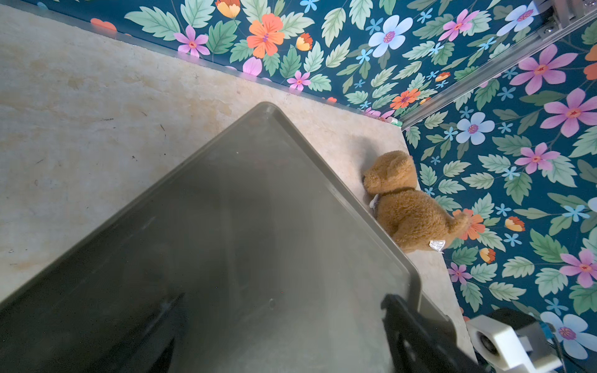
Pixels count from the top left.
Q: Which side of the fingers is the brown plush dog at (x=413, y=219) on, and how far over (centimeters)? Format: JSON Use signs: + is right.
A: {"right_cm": 25.9}
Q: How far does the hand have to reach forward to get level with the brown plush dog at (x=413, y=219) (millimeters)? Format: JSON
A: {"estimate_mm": 293}
